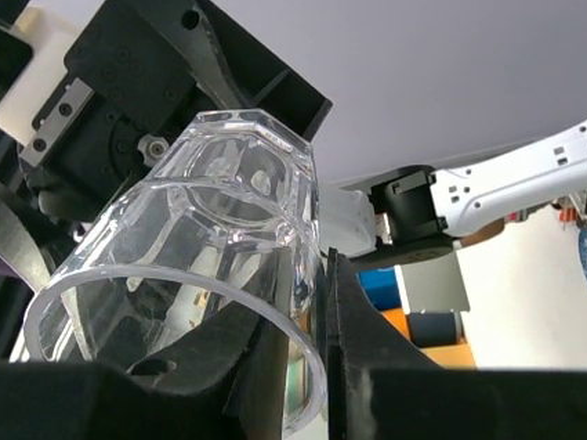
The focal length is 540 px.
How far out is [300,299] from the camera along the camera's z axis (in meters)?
0.108

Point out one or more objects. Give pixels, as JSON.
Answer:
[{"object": "glass", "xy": [192, 267]}]

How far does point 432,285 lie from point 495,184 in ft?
1.884

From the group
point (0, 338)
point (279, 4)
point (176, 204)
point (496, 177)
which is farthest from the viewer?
point (0, 338)

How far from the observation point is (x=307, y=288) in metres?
0.111

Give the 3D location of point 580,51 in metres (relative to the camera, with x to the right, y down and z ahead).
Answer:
(0.392, -0.229, 0.704)

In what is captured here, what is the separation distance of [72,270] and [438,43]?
685 millimetres

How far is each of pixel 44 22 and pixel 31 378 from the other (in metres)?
0.251

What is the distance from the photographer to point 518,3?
65.6 centimetres

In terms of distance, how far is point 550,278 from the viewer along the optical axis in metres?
2.345

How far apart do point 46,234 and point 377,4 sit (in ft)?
1.812

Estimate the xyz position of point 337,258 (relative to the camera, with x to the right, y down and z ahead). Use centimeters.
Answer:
(1.1, 0.9, 13.7)

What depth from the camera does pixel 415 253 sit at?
54.9 cm

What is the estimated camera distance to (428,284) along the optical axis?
1.031m

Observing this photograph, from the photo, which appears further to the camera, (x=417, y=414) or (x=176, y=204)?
(x=176, y=204)

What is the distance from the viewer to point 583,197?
1.004 metres

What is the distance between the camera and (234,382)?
0.074 m

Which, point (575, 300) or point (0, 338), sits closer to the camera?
point (575, 300)
